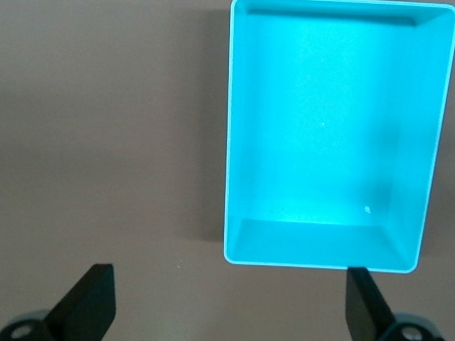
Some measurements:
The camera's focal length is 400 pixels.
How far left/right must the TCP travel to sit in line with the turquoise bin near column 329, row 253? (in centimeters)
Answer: 10.5cm right
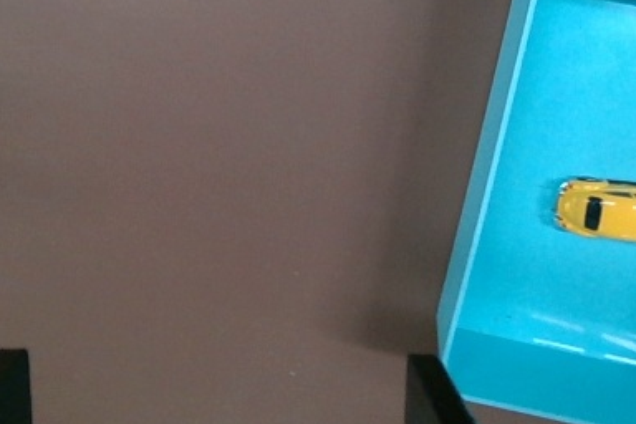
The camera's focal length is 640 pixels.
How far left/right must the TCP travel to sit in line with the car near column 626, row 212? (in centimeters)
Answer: 29.5cm right
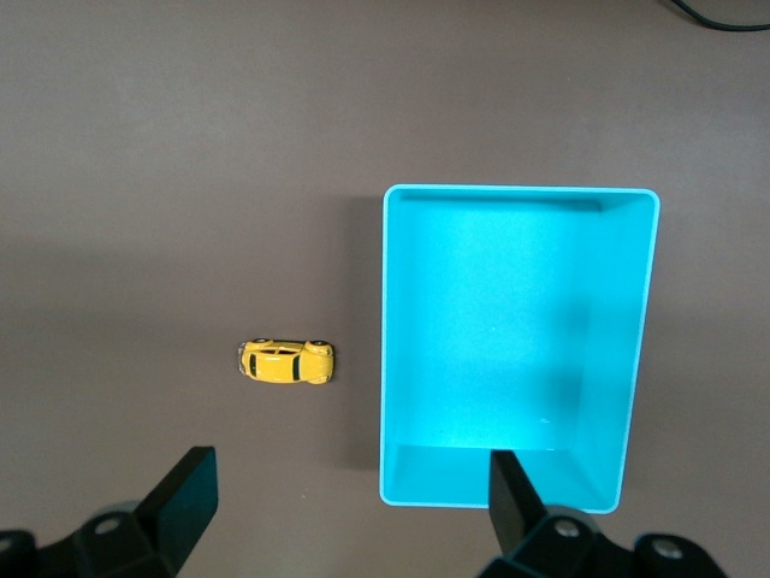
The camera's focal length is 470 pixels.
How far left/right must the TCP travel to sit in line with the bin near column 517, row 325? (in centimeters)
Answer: 16.3cm right
